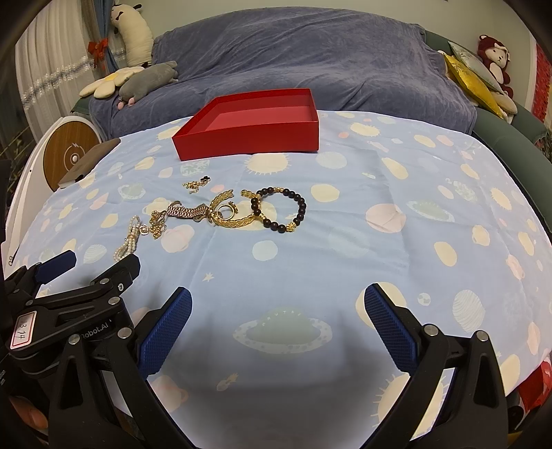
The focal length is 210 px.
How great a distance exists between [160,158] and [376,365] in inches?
17.68

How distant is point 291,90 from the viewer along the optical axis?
43.6 cm

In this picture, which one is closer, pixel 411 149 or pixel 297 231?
pixel 297 231

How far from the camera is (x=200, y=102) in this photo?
32.68 inches

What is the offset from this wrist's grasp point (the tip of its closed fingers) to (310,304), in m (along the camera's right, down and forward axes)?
(0.027, 0.029, 0.034)

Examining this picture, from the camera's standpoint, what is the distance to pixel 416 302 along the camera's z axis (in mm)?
150

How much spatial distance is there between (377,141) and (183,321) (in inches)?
15.56

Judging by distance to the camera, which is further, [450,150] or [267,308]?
[450,150]

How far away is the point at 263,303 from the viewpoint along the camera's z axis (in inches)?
6.57

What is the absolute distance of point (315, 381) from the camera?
0.120 meters

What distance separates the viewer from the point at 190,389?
0.116m

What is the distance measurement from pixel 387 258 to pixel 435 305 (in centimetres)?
6.9

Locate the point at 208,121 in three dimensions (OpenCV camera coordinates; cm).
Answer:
(-15.7, -23.6, 43.2)

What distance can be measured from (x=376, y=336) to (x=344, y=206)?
0.481 feet

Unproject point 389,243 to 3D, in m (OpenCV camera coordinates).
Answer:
(0.115, 0.020, 0.194)

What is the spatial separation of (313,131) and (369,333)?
0.866ft

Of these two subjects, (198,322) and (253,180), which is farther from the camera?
(253,180)

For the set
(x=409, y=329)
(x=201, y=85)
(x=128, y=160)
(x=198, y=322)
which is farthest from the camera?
(x=201, y=85)

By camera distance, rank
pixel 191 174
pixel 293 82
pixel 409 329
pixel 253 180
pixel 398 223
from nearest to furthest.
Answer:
pixel 409 329 < pixel 398 223 < pixel 253 180 < pixel 191 174 < pixel 293 82

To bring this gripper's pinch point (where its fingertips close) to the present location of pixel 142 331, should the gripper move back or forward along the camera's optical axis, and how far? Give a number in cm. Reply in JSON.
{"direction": "back", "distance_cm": 6.5}

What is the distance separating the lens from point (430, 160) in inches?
11.66

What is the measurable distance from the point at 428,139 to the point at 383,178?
0.784 ft

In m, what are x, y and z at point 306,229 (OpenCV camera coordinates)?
(0.031, 0.006, 0.216)

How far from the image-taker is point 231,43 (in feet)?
3.115

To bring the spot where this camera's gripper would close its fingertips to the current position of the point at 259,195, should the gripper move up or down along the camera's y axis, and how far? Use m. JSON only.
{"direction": "up", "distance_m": 0.071}

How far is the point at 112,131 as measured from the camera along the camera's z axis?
90.6 cm

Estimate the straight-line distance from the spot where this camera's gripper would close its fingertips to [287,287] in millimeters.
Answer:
50
